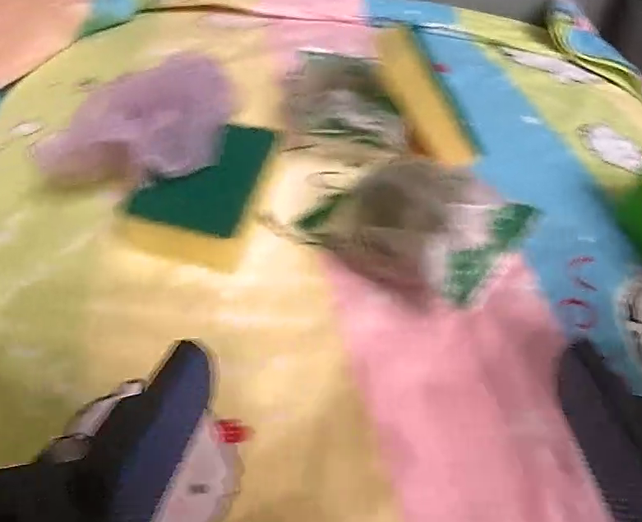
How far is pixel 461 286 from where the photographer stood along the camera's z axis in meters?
0.218

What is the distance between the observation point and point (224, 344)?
0.226 metres

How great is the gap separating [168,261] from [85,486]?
0.189 metres

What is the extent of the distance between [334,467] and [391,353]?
0.063m

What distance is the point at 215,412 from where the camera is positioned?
0.668 ft

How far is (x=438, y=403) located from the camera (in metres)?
0.218

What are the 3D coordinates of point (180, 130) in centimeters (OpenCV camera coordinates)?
(-7.1, -6.3, 23.8)

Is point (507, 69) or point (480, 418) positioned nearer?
point (480, 418)

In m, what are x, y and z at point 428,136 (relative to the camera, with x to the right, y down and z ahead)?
(0.067, -0.078, 0.305)

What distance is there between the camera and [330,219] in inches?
10.62

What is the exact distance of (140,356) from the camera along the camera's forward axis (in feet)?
0.706

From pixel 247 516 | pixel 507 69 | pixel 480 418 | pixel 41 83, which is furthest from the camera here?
pixel 507 69

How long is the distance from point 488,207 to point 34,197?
10.14 inches

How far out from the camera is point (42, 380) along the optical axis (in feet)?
0.647

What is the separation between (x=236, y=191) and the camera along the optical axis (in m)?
0.254

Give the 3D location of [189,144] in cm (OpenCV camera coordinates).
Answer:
(-6.5, -5.5, 23.7)

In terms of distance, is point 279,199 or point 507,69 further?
point 507,69

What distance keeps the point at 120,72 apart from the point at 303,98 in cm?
18.1

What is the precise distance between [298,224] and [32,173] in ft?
0.584

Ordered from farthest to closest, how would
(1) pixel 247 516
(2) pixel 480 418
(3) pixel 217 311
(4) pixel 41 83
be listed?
(4) pixel 41 83, (3) pixel 217 311, (2) pixel 480 418, (1) pixel 247 516

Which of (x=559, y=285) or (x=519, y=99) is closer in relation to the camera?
(x=559, y=285)

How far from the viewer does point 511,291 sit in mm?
265

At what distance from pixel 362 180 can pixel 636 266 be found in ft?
0.657
